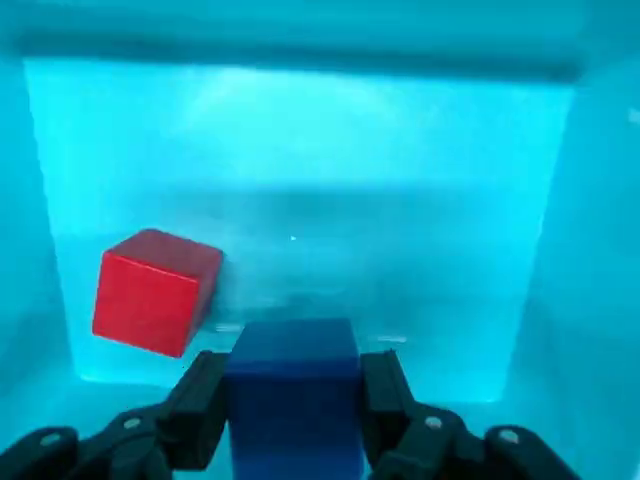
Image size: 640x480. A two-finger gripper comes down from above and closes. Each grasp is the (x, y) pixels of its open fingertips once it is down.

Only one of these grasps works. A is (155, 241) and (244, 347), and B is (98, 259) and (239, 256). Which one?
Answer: B

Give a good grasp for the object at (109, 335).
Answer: [[95, 251], [235, 316]]

